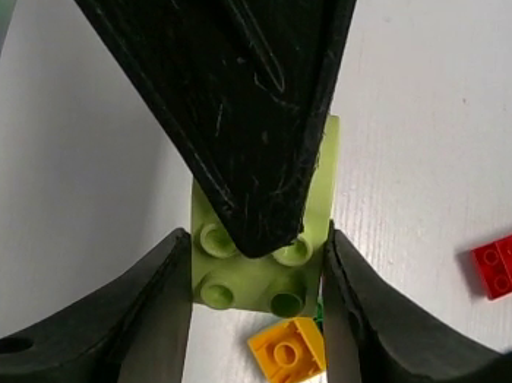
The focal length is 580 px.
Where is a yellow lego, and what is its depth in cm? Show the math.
Location: (287, 350)
Endpoints: (277, 325), (304, 379)
Size in pixels = √((304 - 277)² + (379 - 325)²) = 60 px
Physical size ≈ 3.0 cm
Depth = focal length · physical size / size in pixels = 580 · 3.0 / 60 = 29.0 cm
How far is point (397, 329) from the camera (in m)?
0.085
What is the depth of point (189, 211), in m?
0.330
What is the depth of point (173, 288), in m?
0.118
